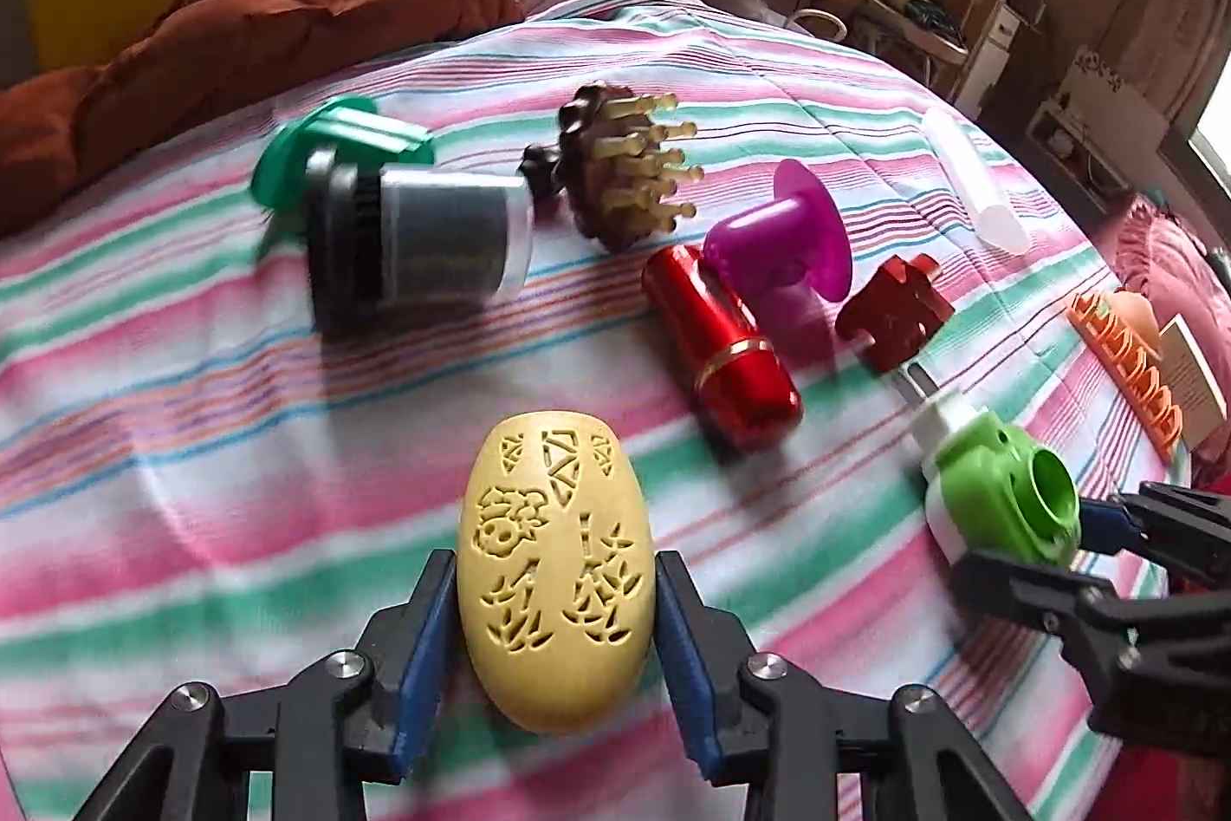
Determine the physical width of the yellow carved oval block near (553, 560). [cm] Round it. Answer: My estimate is 4cm.
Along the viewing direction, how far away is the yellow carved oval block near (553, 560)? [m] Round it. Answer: About 0.10m.
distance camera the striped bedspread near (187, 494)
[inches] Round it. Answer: 5in from the camera.
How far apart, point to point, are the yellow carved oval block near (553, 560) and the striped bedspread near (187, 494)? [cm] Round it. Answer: About 11cm apart.
